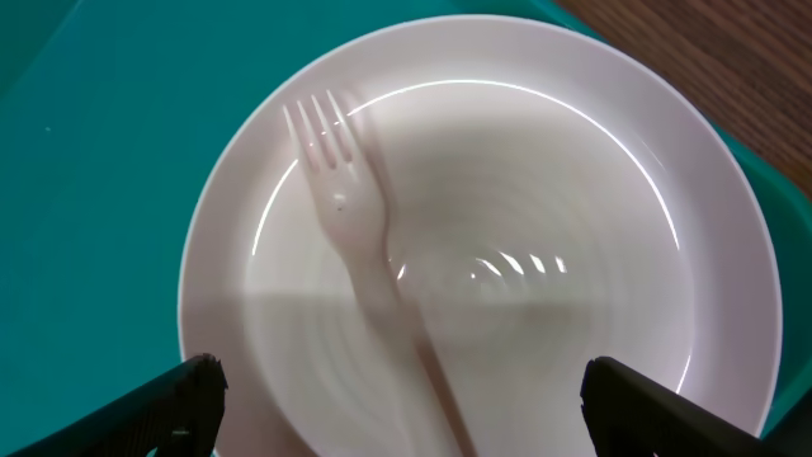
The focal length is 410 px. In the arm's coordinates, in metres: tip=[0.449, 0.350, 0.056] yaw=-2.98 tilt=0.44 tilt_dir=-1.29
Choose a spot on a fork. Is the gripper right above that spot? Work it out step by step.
Fork: at (362, 241)
Spot straight below the gripper: (410, 324)
Offset right in the image ≈ -0.018 m
Offset up in the image ≈ 0.030 m
Image right, in the arm's axes = (cos(yaw), sin(yaw)) = (cos(-2.98), sin(-2.98)) = (-0.987, -0.161)
Image up, in the arm's axes = (-sin(yaw), cos(yaw)) = (0.161, -0.987)
Move = offset right × image right + offset up × image up = -0.018 × (-0.987, -0.161) + 0.030 × (0.161, -0.987) = (0.023, -0.027) m
New position = tip + move = (0.449, 0.350) + (0.023, -0.027) = (0.472, 0.323) m
Length of the move = √(0.023² + (-0.027)²) = 0.035 m
Lined up (within 0.02 m)? 0.035 ≥ 0.02, so no
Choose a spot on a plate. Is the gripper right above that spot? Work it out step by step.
Plate: at (533, 191)
Spot straight below the gripper: (410, 324)
Offset right in the image ≈ 0.043 m
Offset up in the image ≈ 0.049 m
Image right, in the arm's axes = (cos(yaw), sin(yaw)) = (cos(-2.98), sin(-2.98)) = (-0.987, -0.161)
Image up, in the arm's axes = (-sin(yaw), cos(yaw)) = (0.161, -0.987)
Move = offset right × image right + offset up × image up = 0.043 × (-0.987, -0.161) + 0.049 × (0.161, -0.987) = (-0.035, -0.055) m
New position = tip + move = (0.449, 0.350) + (-0.035, -0.055) = (0.414, 0.295) m
Length of the move = √((-0.035)² + (-0.055)²) = 0.065 m
Lined up (within 0.02 m)? 0.065 ≥ 0.02, so no
